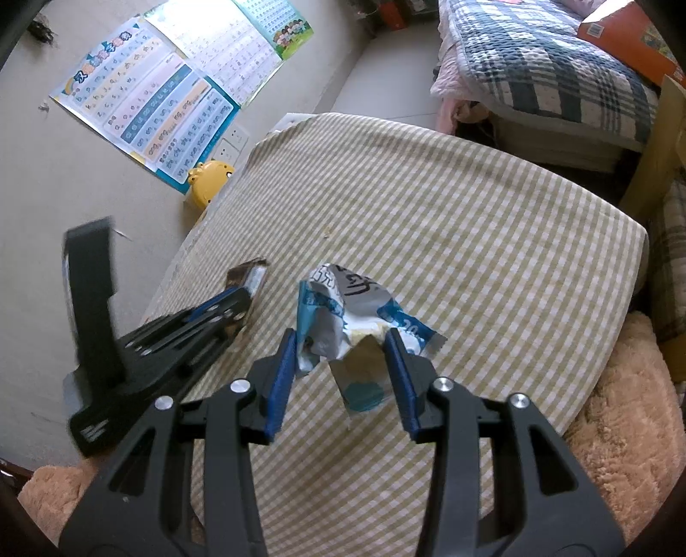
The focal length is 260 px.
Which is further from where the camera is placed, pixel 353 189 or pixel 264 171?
pixel 264 171

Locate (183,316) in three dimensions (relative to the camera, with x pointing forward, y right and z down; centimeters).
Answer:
(18.3, -12.7, 3.8)

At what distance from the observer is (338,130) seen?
1.007 feet

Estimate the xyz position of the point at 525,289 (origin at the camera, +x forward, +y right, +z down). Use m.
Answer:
(0.145, 0.124, 0.014)

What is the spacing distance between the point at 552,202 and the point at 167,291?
0.52 m

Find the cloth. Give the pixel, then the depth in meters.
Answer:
(472,257), 0.173 meters

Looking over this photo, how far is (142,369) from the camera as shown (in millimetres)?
98

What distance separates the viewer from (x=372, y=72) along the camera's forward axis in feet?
3.99

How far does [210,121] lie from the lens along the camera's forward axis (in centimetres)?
69.1

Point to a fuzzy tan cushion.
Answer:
(622, 429)

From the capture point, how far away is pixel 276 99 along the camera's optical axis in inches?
35.64

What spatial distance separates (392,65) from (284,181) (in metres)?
1.40

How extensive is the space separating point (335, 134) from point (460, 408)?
0.33 metres

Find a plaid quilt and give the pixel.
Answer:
(536,64)

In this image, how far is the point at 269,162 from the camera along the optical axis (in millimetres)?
359

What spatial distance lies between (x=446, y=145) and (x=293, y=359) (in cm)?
22.6

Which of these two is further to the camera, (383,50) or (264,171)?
(383,50)

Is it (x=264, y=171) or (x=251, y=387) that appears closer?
(x=251, y=387)

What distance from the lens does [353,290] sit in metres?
0.13

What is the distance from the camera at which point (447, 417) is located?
0.196 ft
